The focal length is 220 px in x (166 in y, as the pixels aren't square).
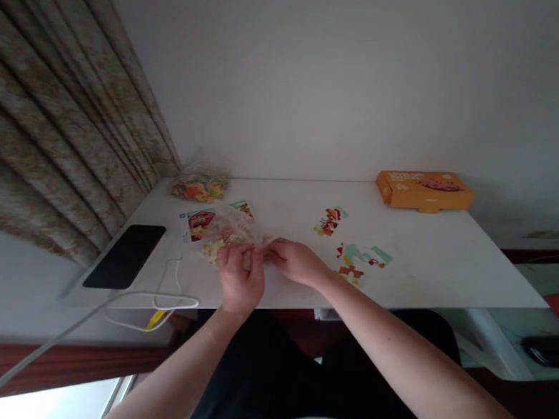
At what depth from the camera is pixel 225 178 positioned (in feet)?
2.17

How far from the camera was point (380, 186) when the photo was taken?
656 millimetres

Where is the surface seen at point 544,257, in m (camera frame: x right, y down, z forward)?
(1.443, 0.347, 1.151)

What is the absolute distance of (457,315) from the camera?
0.71 meters

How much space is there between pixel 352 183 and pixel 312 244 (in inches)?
11.95

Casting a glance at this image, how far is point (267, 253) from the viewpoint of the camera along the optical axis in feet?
1.44

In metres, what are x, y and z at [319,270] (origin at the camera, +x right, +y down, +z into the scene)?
(0.068, 0.133, 0.379)

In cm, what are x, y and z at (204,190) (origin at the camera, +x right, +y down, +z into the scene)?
(-20.0, -6.9, 60.6)

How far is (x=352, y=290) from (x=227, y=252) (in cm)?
21.6

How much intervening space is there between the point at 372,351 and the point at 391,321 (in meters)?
0.06

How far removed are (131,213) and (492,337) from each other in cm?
107.9

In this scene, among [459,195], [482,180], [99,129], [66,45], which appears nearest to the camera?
[66,45]

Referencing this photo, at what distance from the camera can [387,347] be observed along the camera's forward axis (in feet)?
1.00

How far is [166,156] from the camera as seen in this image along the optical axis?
0.62 meters

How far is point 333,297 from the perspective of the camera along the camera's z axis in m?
0.35

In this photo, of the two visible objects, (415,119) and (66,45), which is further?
(415,119)

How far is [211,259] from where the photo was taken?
1.543 feet

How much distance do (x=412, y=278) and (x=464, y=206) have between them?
0.34 meters

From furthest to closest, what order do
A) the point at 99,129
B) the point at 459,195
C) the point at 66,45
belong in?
1. the point at 459,195
2. the point at 99,129
3. the point at 66,45

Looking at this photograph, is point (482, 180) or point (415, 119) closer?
point (415, 119)

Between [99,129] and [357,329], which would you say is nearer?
[357,329]

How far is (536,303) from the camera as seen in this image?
41.7 cm

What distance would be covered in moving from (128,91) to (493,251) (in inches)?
36.03
